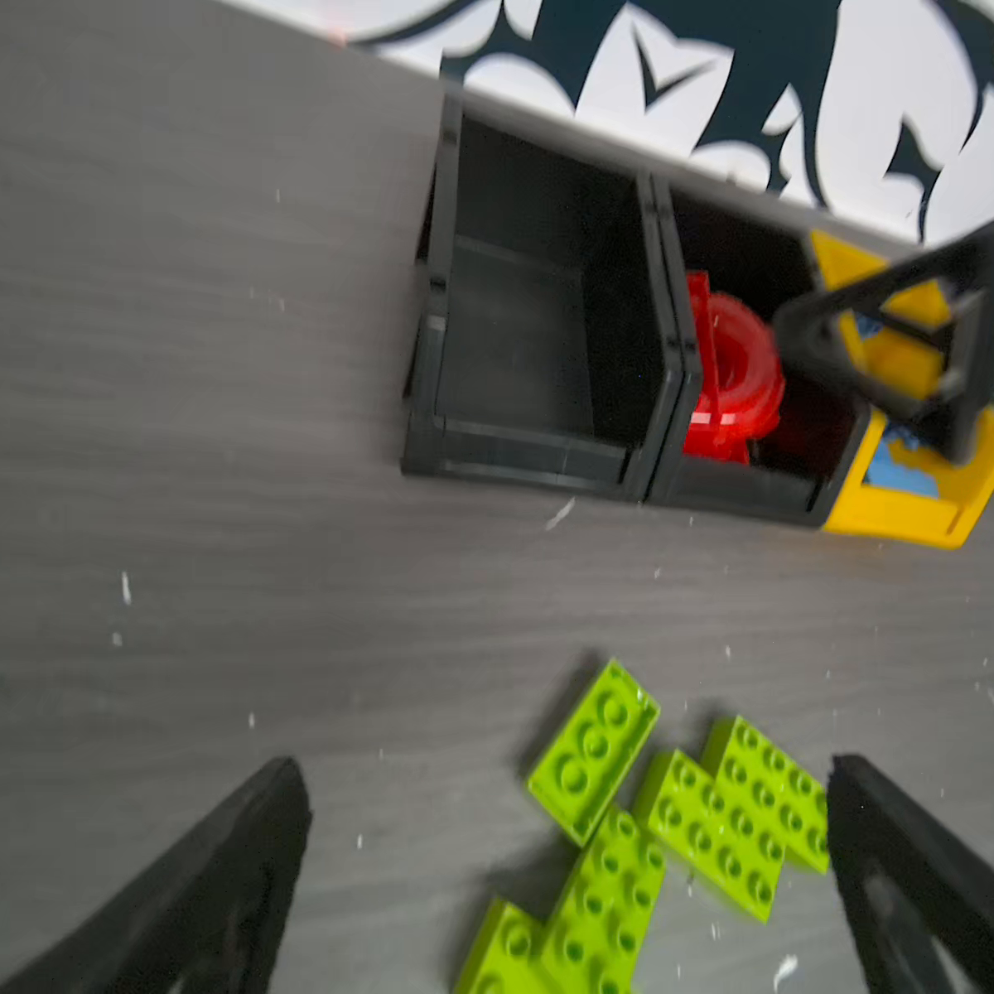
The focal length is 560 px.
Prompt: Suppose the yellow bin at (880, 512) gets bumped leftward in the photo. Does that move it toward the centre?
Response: yes

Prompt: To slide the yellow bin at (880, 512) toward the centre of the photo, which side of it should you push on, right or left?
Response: right

